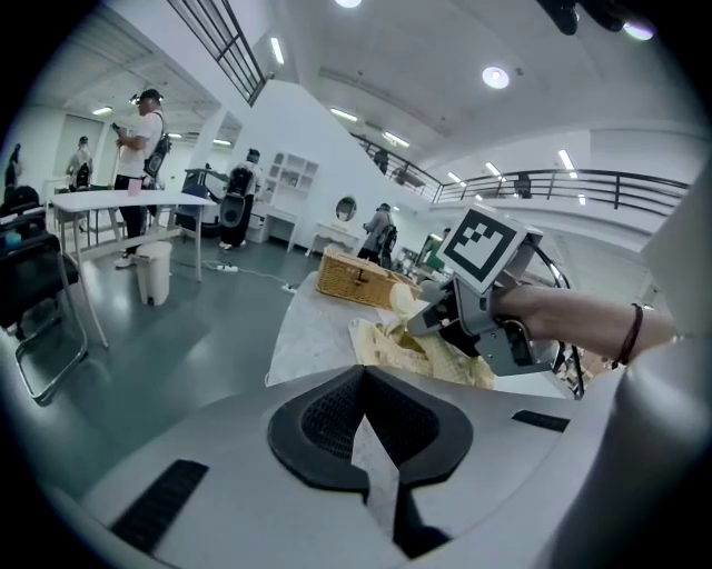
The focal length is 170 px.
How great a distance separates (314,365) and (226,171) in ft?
14.907

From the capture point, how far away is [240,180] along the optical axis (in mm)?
1804

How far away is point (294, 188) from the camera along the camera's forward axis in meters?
3.090

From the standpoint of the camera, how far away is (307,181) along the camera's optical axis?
3.096m

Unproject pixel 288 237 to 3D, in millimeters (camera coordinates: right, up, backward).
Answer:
(-1688, 1058, -3644)

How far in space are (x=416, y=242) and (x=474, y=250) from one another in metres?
7.268

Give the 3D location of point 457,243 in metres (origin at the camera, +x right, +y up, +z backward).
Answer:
(0.091, 0.037, -0.146)

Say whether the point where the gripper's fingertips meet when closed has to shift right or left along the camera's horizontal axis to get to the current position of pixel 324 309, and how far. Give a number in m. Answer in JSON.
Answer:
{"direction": "left", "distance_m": 0.089}

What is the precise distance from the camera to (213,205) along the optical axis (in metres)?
2.016

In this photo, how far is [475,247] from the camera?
131 millimetres

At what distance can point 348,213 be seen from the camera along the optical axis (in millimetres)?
3639

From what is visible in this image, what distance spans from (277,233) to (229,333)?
10.251ft

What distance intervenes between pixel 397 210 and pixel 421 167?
343.2cm

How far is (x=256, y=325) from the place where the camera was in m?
1.190

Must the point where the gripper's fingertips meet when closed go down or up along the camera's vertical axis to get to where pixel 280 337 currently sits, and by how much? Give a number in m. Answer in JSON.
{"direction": "down", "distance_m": 0.029}

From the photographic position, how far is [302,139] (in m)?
2.767

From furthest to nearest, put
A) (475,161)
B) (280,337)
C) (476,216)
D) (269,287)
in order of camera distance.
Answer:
(475,161) → (269,287) → (280,337) → (476,216)

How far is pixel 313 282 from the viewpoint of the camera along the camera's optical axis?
45.5cm

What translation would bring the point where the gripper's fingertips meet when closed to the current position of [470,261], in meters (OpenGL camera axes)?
(0.088, 0.072, -0.024)

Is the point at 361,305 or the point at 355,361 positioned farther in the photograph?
the point at 361,305

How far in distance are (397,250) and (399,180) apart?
2.710 meters

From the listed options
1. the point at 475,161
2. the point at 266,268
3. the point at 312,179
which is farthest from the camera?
the point at 475,161

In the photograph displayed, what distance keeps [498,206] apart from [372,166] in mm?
2892

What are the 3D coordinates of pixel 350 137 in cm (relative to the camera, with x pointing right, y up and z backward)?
(-23.4, 318.5, -298.8)

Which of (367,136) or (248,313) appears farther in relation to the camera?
(367,136)

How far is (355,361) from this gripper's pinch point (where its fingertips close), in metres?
0.157

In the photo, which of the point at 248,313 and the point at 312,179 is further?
the point at 312,179
